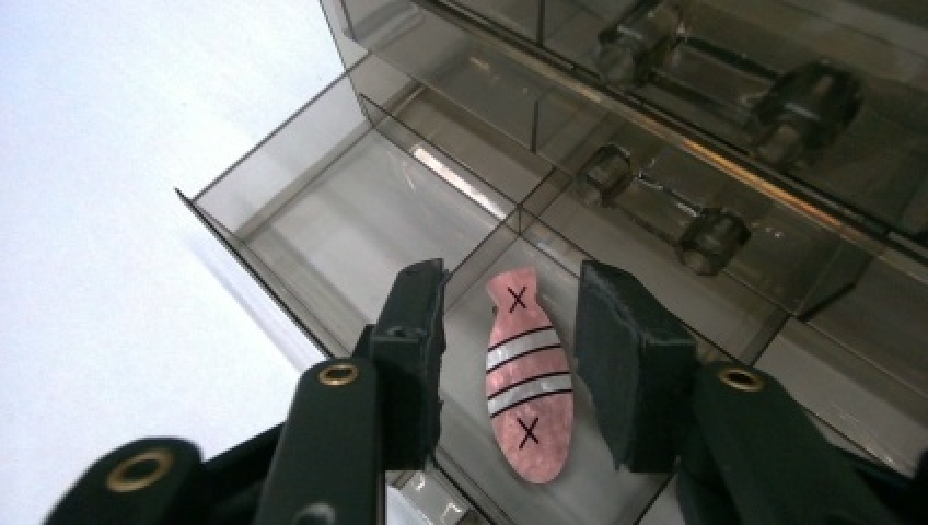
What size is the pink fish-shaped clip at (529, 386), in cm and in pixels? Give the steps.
Actual span ~ 5.2 cm
Edge pixels: (529, 267), (529, 480)
Apparent span = 480 - 267 = 213 px
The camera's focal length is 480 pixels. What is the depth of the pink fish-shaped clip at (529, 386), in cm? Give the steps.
Distance = focal length * actual span / apparent span = 480 * 5.2 / 213 = 11.7 cm
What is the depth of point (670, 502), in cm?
11.6
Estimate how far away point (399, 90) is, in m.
0.178
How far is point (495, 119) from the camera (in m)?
0.126
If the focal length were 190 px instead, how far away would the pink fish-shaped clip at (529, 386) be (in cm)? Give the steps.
Distance = focal length * actual span / apparent span = 190 * 5.2 / 213 = 4.6 cm
